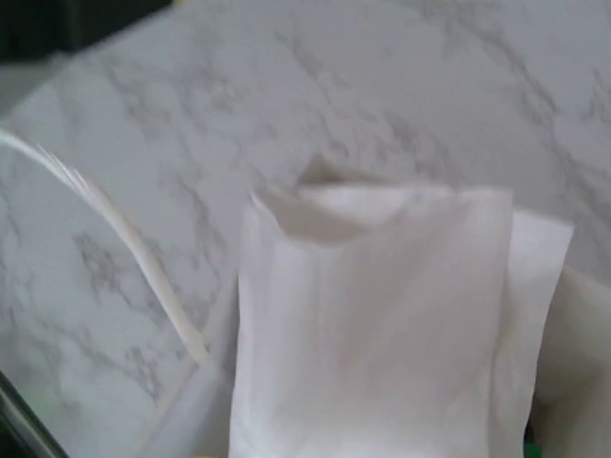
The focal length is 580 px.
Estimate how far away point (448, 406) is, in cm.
17.3
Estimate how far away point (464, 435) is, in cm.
17.4
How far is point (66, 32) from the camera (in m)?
0.158
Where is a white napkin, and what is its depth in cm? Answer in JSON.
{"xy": [393, 303], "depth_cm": 16.0}
